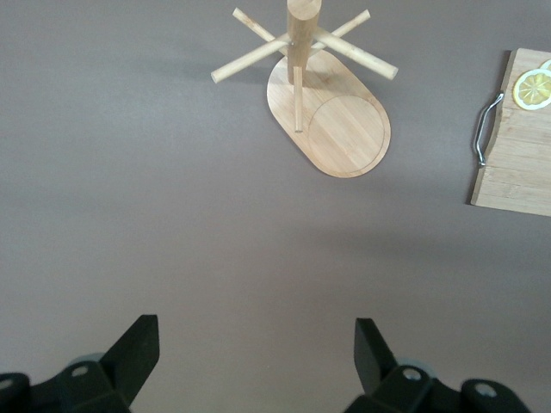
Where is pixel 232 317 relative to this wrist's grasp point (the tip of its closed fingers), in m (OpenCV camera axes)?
(-0.073, 0.132, 0.440)

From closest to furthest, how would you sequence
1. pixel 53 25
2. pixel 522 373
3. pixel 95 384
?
pixel 95 384 < pixel 53 25 < pixel 522 373

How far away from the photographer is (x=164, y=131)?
54.2 cm

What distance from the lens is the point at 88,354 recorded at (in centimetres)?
62.6

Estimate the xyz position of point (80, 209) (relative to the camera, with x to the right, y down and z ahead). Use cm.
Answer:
(-34.0, -0.1, 57.0)

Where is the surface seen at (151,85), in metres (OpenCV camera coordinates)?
(-0.201, -0.199, 0.528)

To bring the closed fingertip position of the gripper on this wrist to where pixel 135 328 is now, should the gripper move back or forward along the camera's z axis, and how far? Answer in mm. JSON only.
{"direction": "back", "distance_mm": 28}

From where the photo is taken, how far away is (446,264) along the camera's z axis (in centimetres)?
57.5

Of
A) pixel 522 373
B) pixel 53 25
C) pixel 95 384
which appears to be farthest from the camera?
pixel 522 373

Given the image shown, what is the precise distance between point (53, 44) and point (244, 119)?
0.319 m

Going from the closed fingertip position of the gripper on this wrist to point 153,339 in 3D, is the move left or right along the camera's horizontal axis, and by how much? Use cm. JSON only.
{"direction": "left", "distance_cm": 4.5}

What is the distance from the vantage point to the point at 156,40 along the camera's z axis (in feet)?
1.690

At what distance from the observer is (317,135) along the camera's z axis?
1.742 feet

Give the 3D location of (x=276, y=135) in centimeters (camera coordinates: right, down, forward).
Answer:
(-0.2, -12.1, 54.0)

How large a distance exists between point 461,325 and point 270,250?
37.2cm

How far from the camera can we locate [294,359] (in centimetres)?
61.9

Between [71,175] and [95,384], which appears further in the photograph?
[71,175]

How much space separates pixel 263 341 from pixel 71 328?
1.171 ft

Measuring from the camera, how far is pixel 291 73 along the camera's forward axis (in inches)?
17.59

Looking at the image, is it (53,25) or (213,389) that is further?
(213,389)

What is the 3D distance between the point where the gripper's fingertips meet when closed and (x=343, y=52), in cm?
22.4

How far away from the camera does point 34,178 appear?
561 millimetres

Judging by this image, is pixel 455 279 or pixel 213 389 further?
pixel 213 389

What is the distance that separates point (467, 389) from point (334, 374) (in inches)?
23.14

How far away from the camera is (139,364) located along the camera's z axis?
0.431 feet

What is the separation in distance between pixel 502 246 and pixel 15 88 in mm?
848

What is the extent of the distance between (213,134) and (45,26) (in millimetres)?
305
